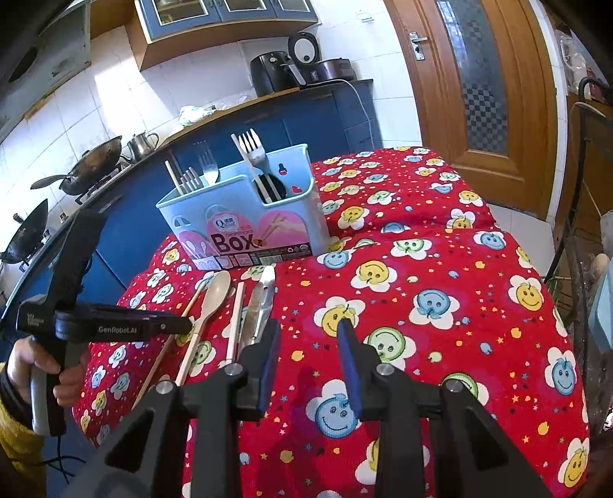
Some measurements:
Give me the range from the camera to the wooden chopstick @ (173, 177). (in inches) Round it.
I'd say 11 inches.

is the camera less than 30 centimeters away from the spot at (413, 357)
Yes.

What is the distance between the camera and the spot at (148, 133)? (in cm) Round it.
Roughly 85 centimeters from the viewpoint.

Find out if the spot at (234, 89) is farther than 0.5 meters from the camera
Yes.

